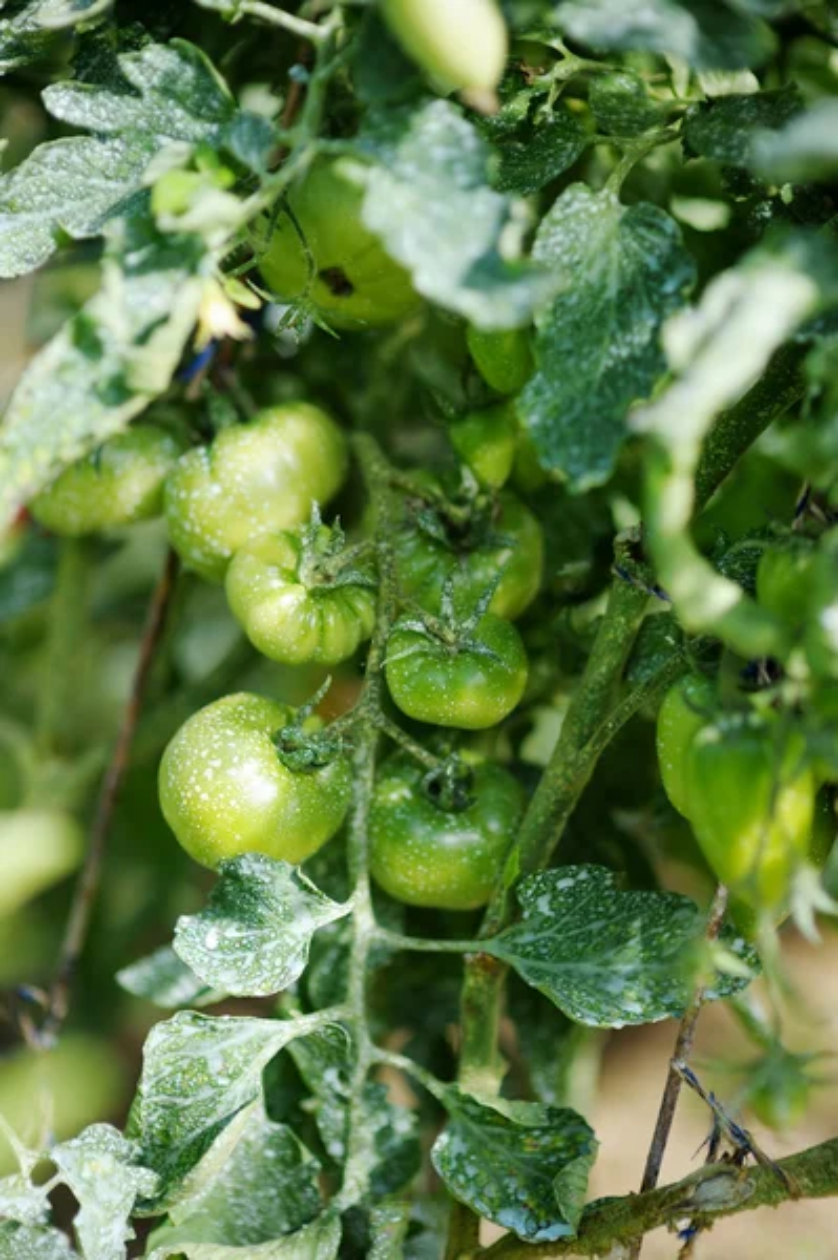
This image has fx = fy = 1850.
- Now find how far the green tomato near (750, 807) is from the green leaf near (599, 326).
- Approx. 15.0 cm.
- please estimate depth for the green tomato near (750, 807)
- Approx. 50.2 cm.
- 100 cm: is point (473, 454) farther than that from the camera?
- No.
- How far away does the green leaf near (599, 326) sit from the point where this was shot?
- Approx. 54.8 cm.
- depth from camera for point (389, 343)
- Approx. 80.2 cm.
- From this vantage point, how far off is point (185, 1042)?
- Approx. 61.7 cm.
